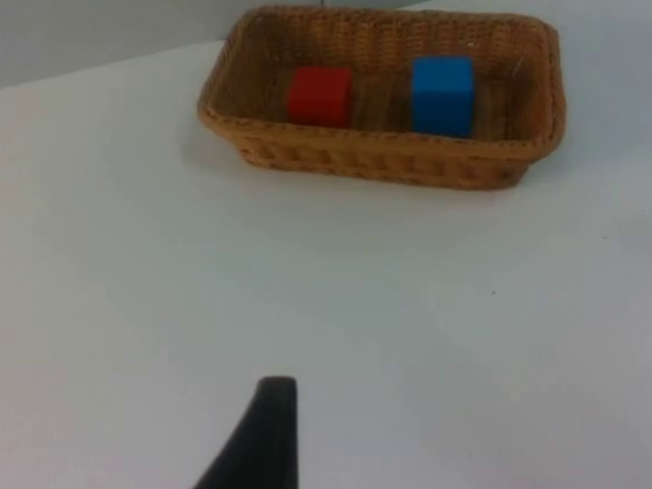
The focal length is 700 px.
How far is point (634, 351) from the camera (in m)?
0.474
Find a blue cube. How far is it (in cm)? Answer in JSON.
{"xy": [442, 78], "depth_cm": 59.3}
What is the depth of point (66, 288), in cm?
54.0
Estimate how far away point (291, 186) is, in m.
0.606
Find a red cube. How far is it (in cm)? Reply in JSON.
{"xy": [319, 97], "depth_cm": 58.7}
